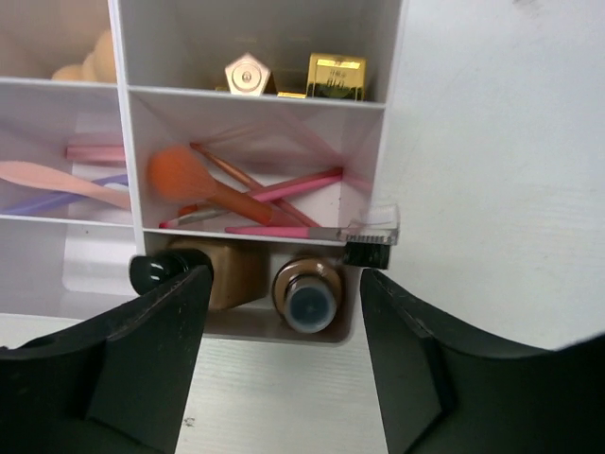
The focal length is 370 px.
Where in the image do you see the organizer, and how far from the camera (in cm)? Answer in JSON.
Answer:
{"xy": [180, 38], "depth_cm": 16.5}

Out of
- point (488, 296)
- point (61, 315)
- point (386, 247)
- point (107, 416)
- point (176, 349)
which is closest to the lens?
point (107, 416)

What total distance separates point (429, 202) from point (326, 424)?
15.7 centimetres

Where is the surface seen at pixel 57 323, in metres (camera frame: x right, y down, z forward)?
(-0.160, 0.060, 0.242)

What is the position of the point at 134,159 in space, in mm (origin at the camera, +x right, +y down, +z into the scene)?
(-62, -28, 139)

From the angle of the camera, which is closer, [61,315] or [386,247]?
[386,247]

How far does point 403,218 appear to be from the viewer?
240 millimetres

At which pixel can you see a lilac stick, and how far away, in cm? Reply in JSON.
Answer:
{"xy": [57, 201], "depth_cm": 20.2}

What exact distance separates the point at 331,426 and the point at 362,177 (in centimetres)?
16.5

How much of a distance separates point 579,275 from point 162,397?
257 mm

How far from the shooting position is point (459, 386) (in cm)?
6.0

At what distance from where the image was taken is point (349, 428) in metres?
0.236

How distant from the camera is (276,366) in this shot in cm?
23.8

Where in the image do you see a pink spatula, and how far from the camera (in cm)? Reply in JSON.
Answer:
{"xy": [47, 176], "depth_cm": 19.2}

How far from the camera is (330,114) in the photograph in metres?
0.140

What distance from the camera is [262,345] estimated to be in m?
0.239

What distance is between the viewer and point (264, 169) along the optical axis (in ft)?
0.777

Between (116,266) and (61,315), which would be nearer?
(61,315)

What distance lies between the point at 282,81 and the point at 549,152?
0.178m

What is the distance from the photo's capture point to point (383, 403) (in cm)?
11.4

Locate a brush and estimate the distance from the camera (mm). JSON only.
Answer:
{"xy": [180, 176], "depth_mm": 148}
